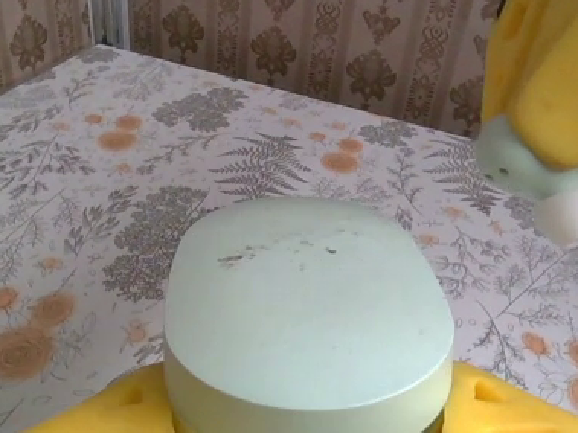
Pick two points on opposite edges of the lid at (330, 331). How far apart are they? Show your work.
Actual span ≈ 3.6 cm
Edge pixels: (165, 331), (452, 331)
Span in pixels = 452 − 165 = 287 px
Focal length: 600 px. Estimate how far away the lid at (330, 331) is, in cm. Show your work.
Distance = focal length × actual span ÷ span in pixels = 600 × 3.6 ÷ 287 = 7.5 cm
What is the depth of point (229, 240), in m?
0.09
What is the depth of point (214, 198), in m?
0.56
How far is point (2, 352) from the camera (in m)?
0.40
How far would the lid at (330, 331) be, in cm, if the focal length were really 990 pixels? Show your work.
Distance = focal length × actual span ÷ span in pixels = 990 × 3.6 ÷ 287 = 12.4 cm
